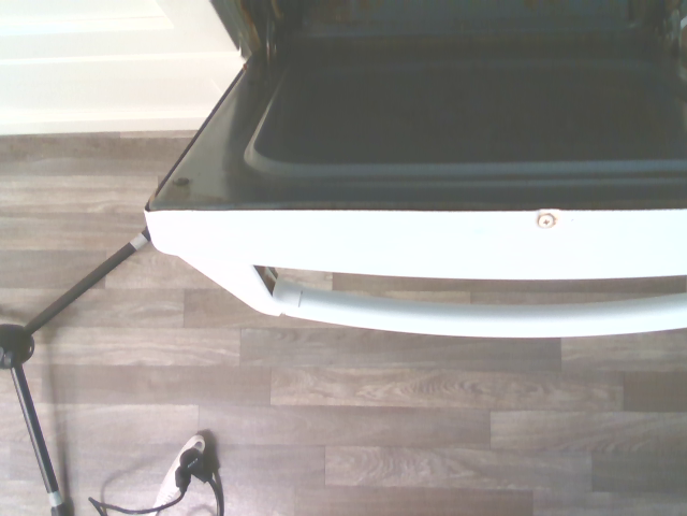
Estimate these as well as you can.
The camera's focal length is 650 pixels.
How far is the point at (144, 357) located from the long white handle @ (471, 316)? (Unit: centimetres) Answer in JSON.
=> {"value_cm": 83.0}
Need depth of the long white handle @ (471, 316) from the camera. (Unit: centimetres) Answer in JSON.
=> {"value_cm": 45.1}
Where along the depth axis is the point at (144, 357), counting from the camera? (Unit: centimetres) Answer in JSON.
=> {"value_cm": 114.3}
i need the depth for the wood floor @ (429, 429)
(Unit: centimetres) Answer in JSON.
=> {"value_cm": 111.2}
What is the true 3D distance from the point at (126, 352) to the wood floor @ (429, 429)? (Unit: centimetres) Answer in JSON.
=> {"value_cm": 54.3}
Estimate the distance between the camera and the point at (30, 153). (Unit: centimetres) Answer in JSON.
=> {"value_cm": 121.0}
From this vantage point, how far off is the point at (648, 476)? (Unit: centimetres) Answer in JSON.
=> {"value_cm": 109.1}
